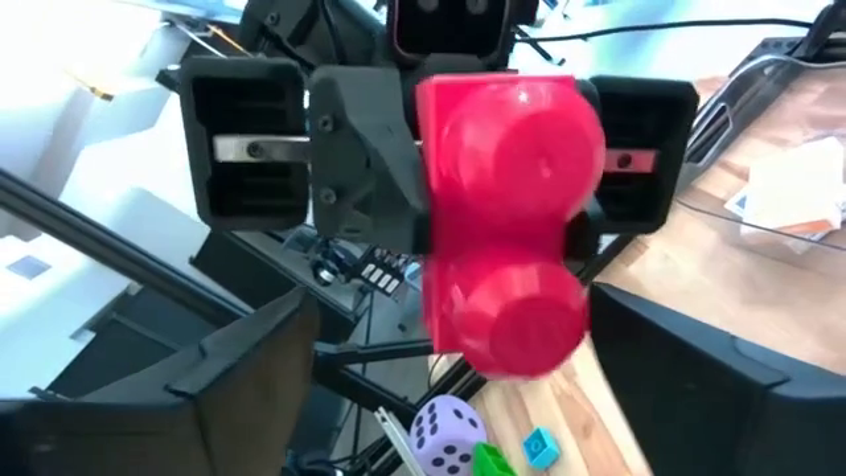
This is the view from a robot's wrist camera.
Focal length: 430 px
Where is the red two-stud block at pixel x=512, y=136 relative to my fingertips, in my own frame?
Right: 0.5 centimeters, up: 4.6 centimeters, back: 1.9 centimeters
